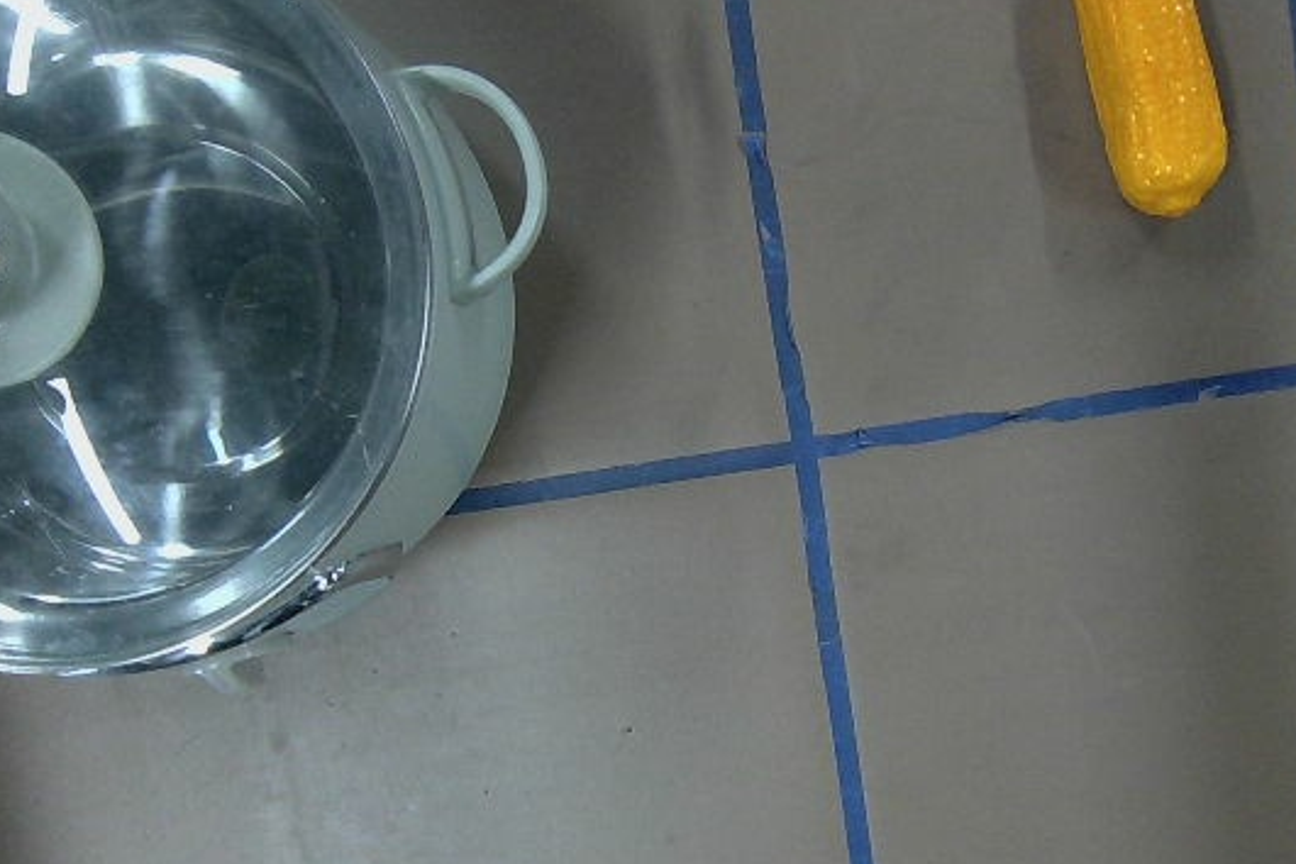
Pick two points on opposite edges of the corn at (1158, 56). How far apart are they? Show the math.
True size: about 4.4 cm
Endpoints: (1090, 73), (1203, 45)
Size in pixels = sqrt((1203 - 1090)^2 + (73 - 45)^2) = 116 px
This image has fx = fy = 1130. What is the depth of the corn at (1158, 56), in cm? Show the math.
Distance = focal length * true size / size in pixels = 1130 * 4.4 / 116 = 42.9 cm
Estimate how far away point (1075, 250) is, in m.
0.479
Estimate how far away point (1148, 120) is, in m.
0.442
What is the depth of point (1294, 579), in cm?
49.4
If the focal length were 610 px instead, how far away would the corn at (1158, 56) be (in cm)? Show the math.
Distance = focal length * true size / size in pixels = 610 * 4.4 / 116 = 23.1 cm
